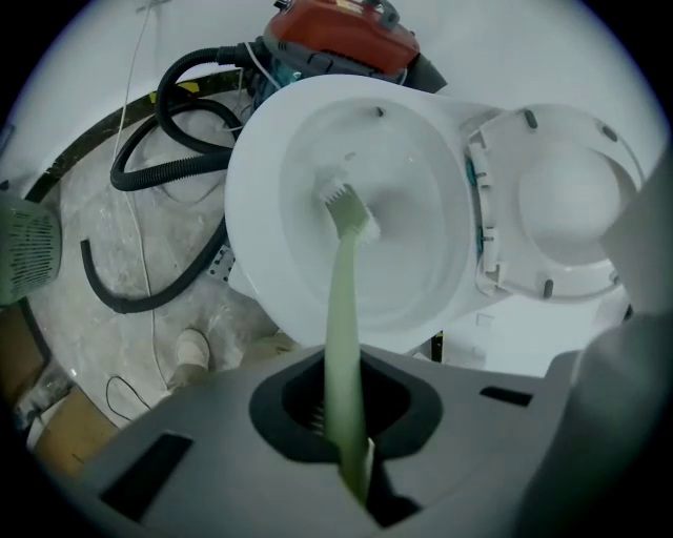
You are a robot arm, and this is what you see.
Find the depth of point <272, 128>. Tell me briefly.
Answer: Roughly 9 cm from the viewpoint.
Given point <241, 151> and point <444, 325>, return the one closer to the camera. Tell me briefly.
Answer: Going with point <241, 151>.
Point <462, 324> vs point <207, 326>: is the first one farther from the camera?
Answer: Yes.
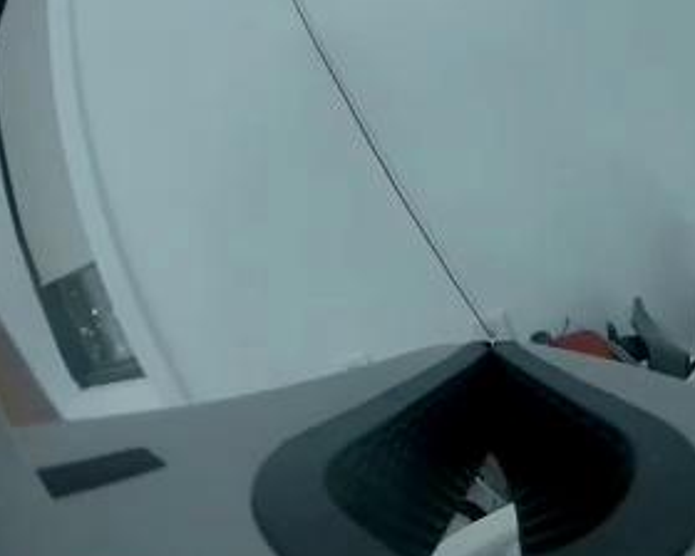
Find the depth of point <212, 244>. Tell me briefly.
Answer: Roughly 97 cm from the viewpoint.
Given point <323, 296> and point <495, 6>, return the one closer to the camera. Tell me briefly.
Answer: Going with point <495, 6>.
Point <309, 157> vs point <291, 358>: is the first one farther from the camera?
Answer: No.
